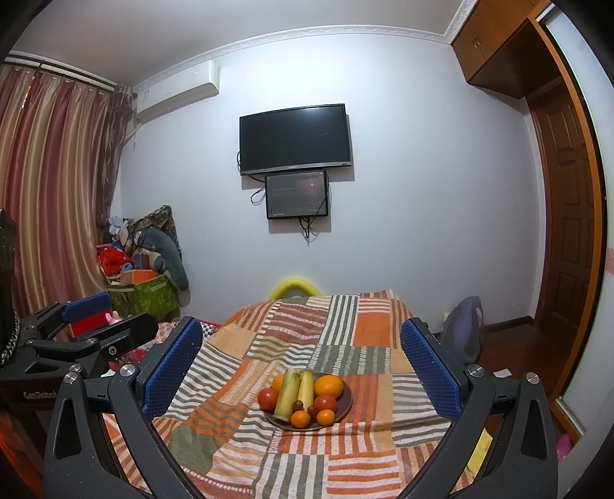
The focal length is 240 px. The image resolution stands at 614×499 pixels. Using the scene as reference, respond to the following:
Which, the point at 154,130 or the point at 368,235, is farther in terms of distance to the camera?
the point at 154,130

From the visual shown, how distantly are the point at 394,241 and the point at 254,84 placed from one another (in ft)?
5.09

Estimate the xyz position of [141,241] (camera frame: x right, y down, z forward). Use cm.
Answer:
(-123.4, -10.2, 154.3)

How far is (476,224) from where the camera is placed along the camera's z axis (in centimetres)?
135.8

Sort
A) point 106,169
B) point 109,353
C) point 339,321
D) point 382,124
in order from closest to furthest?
point 109,353 → point 339,321 → point 382,124 → point 106,169

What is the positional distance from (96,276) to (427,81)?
9.563 feet

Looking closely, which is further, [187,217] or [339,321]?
[187,217]

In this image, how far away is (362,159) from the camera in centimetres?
143.1

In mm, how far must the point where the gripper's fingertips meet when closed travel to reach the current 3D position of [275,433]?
389

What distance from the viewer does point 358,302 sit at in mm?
873

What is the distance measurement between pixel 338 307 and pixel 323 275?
2.425 ft

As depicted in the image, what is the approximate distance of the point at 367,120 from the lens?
1.38 metres

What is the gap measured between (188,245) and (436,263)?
184.8cm

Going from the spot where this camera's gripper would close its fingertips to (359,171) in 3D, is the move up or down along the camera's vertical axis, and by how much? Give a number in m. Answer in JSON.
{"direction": "up", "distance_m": 0.578}

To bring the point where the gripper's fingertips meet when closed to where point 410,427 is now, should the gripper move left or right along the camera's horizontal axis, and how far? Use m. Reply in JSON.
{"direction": "right", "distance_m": 0.209}

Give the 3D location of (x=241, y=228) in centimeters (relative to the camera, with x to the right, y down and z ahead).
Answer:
(-41.1, -18.5, 163.2)

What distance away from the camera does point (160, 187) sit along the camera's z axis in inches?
66.43

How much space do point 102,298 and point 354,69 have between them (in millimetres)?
1906

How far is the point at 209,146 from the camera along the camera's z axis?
62.01 inches

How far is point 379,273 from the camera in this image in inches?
60.33

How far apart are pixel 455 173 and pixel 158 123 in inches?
96.48

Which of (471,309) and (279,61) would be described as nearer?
(471,309)

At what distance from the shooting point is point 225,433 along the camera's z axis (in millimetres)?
345

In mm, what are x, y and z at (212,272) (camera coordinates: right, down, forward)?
(-664, 136, 1720)

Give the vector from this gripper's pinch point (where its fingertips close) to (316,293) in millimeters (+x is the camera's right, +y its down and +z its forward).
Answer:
(108, 226, 1468)

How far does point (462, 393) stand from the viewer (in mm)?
62

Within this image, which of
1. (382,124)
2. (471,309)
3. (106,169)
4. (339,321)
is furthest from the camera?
(106,169)
